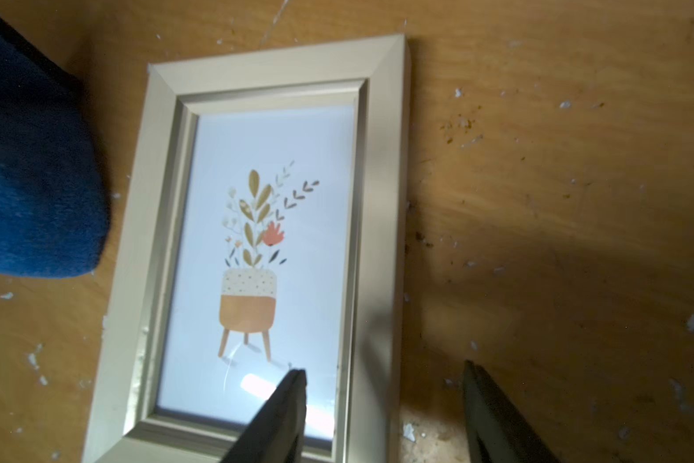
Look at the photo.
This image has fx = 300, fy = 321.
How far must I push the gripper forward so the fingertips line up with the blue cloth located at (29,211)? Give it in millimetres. 68 millimetres.
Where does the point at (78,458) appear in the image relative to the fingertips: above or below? Below.
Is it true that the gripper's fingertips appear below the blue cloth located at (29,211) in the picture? Yes.
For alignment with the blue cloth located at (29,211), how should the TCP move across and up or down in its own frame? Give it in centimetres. Left: 17.1 centimetres, then up: 2.4 centimetres.
